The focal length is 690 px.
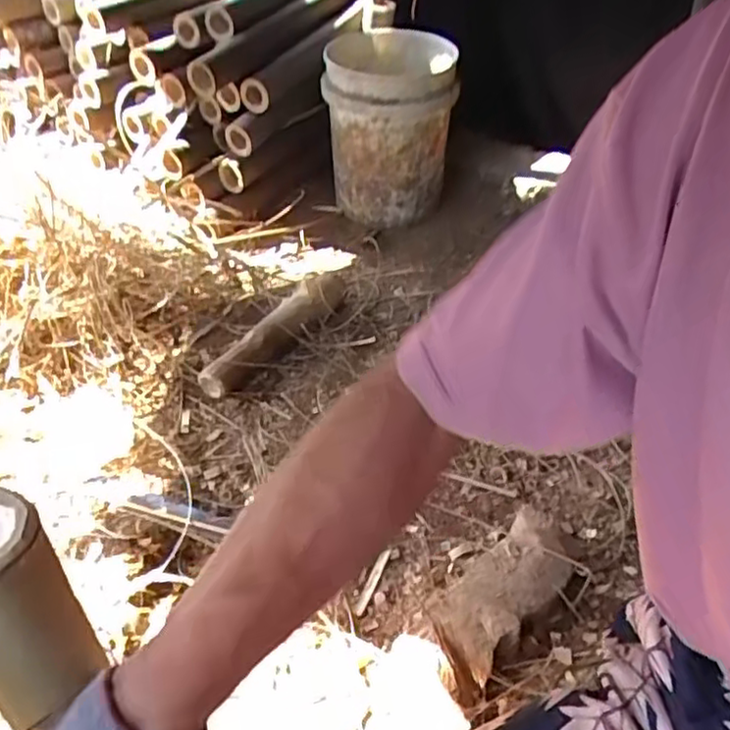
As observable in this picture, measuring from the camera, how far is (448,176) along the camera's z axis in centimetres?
168.4

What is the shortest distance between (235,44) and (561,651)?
1.334 m

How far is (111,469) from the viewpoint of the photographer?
108.8 cm

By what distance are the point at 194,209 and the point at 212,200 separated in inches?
2.68

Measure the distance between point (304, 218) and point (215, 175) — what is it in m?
0.227

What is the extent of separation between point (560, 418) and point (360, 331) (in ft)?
3.301

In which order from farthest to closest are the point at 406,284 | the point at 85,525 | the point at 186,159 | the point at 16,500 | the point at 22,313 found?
the point at 186,159 → the point at 406,284 → the point at 22,313 → the point at 85,525 → the point at 16,500

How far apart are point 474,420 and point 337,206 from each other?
1.457 meters

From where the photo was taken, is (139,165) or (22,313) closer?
(22,313)

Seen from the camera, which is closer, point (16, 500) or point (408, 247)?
point (16, 500)

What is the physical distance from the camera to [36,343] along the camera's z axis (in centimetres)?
131.9

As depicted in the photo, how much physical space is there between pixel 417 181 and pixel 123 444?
0.898 metres

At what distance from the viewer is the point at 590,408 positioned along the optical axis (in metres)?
0.348

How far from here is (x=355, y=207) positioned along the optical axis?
164.7 cm

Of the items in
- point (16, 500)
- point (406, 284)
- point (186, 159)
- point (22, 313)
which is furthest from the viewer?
point (186, 159)

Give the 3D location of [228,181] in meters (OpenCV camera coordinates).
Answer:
(-0.320, -0.430, 1.609)

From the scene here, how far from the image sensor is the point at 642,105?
28.3 cm

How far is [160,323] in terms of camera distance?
136.4 centimetres

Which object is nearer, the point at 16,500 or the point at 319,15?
the point at 16,500

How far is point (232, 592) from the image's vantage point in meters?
0.320

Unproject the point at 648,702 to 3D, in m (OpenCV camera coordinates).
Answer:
(0.199, 0.237, 0.483)

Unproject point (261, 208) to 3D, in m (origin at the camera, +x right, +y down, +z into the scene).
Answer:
(-0.248, -0.375, 1.650)

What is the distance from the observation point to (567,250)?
1.009 ft
